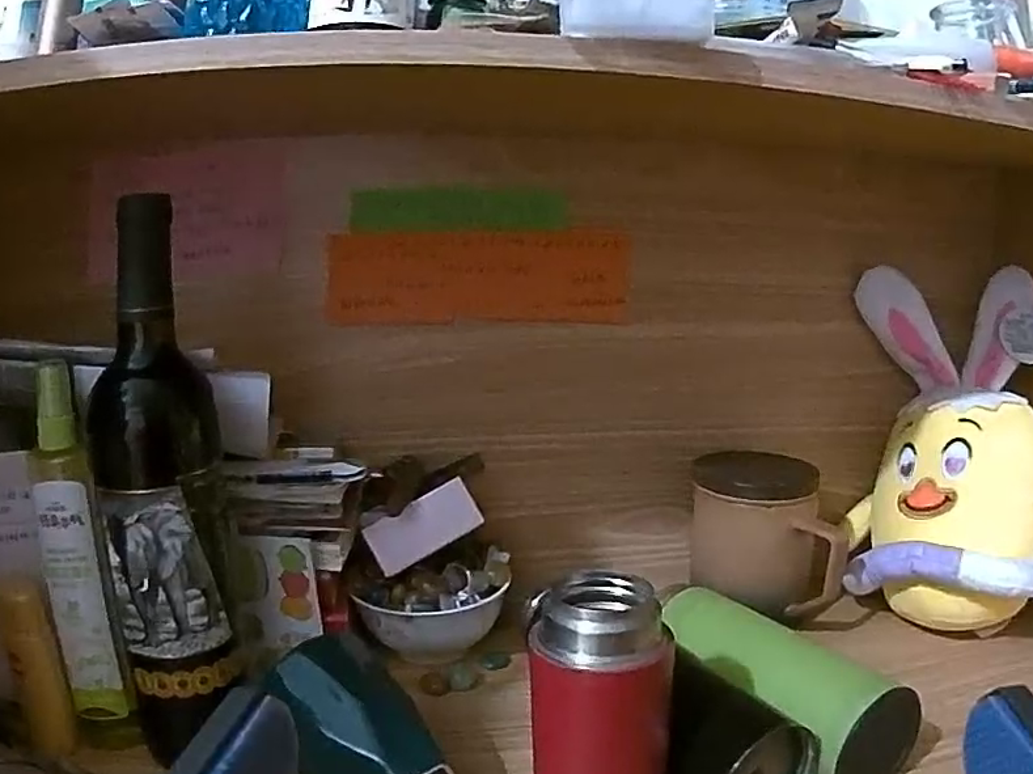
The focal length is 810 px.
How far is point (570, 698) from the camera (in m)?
0.314
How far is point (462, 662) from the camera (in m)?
0.506
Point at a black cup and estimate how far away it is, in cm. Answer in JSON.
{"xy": [744, 748], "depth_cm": 33.6}
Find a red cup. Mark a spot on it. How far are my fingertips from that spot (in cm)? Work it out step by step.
Where the fingertips would meet: pixel (630, 677), depth ≈ 13.1 cm
Red cup: pixel (602, 734), depth ≈ 31.6 cm
Forward = object depth − fingertip depth = 31.6 − 13.1 = 18.5 cm
Right of the fingertips ≈ -1.1 cm
Down from the fingertips ≈ 7.4 cm
Straight-line distance = √(forward² + right² + down²) = √(18.5² + (-1.1)² + 7.4²) = 20.0 cm
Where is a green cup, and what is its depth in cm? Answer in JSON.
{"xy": [794, 692], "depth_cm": 39.1}
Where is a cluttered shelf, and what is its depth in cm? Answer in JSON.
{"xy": [499, 71], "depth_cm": 31.1}
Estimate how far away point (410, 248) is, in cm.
51.5
